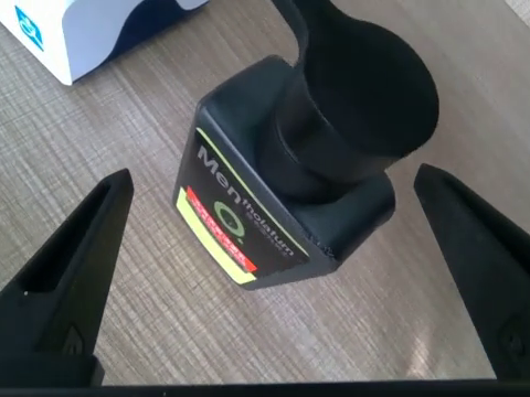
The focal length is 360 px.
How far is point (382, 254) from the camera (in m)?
0.214
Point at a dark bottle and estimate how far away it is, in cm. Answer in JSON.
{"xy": [305, 127], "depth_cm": 7.5}
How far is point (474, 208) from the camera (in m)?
0.098
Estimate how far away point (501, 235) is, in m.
0.090
